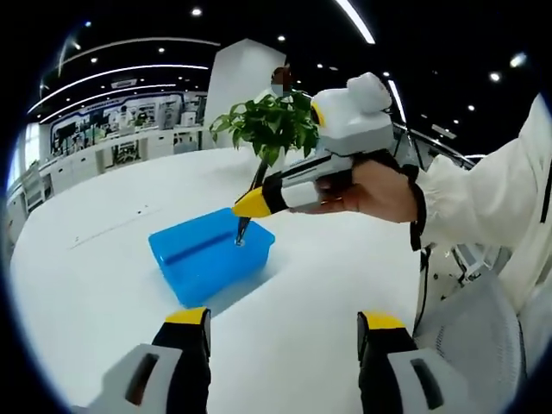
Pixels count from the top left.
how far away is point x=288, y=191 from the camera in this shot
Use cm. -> Roughly 16.0 cm.
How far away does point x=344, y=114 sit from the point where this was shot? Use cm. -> 12.6 cm, roughly.
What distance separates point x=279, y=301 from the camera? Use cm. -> Roughly 23.9 cm from the viewpoint.
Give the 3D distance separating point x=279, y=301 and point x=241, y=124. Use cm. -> Close to 54.0 cm.
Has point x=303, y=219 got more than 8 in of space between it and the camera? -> yes
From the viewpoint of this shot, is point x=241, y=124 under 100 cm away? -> yes
